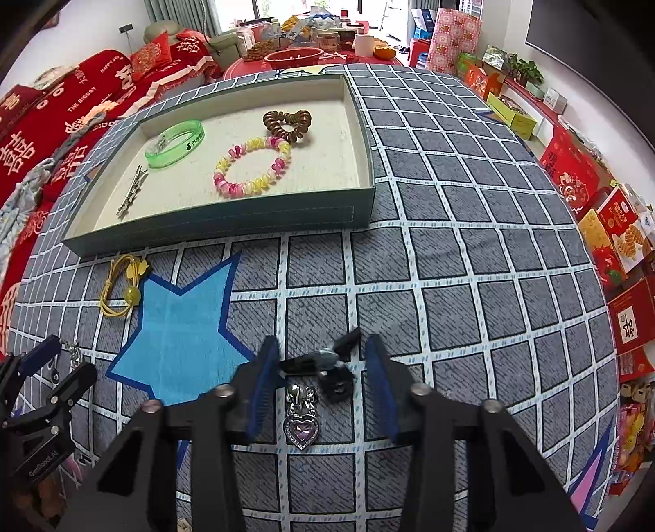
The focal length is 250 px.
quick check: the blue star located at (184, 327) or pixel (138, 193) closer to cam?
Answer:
The blue star located at (184, 327) is nearer the lens.
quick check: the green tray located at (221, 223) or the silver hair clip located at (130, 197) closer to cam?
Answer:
The green tray is nearer the lens.
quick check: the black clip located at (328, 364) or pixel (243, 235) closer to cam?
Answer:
The black clip located at (328, 364) is nearer the lens.
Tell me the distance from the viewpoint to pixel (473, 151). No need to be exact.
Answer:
That's 19 cm.
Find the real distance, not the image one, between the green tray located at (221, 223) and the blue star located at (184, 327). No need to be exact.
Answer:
It comes to 7 cm.
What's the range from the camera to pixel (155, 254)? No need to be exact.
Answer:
The depth is 16 cm.
